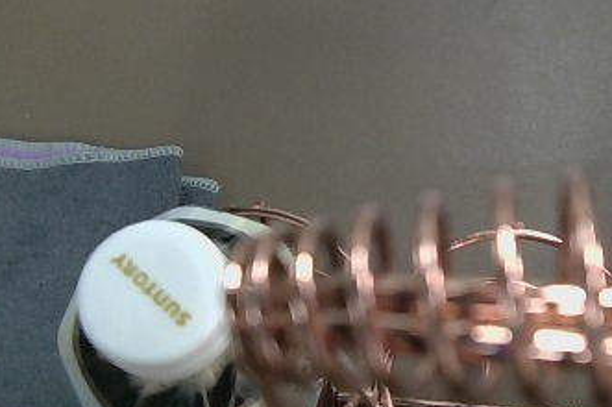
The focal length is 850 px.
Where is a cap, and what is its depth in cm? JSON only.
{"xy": [150, 304], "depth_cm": 16.9}
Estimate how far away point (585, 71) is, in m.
0.436
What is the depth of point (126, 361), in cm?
16.8
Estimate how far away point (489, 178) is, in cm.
41.3
